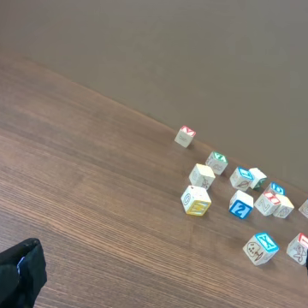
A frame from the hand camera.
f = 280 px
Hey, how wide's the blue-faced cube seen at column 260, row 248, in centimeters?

My estimate is 4.2 centimeters.

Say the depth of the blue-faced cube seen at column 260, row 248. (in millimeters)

Looks like 374 millimeters.

